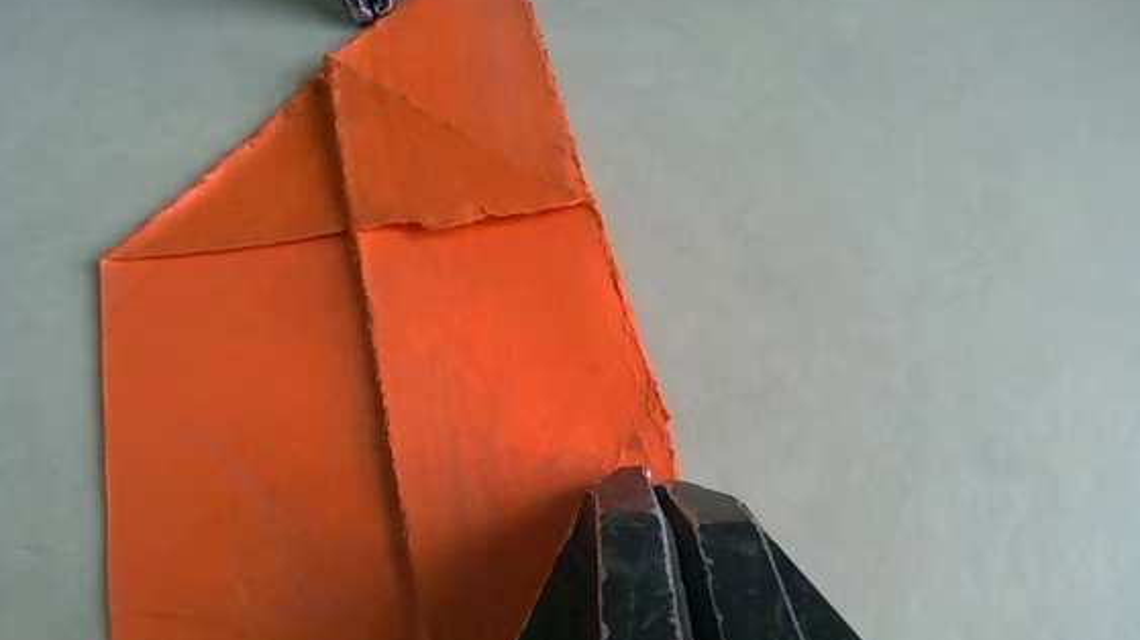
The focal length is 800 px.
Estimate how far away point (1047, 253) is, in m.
0.139
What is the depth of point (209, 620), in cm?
9.5
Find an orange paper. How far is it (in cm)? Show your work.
Position in the image: (378, 369)
Opposite edges: (105, 387), (655, 384)
Span in pixels = √((655 − 105)² + (387 − 384)²) = 550 px
Actual span ≈ 7.5 cm
Depth = focal length × actual span ÷ span in pixels = 800 × 7.5 ÷ 550 = 10.9 cm
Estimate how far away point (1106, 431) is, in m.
0.124
